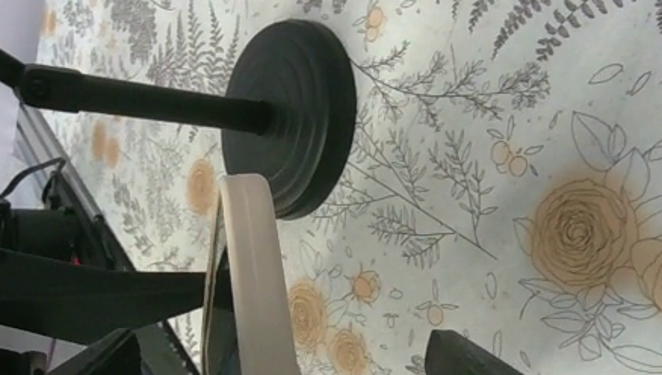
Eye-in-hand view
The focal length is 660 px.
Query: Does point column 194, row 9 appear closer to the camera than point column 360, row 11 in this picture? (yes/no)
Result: No.
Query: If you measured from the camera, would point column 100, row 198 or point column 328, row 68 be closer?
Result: Point column 328, row 68.
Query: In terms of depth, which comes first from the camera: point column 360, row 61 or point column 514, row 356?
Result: Point column 514, row 356.
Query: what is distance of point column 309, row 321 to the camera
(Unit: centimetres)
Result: 36.4 centimeters.
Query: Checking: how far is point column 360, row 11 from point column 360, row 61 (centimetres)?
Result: 2.6 centimeters.
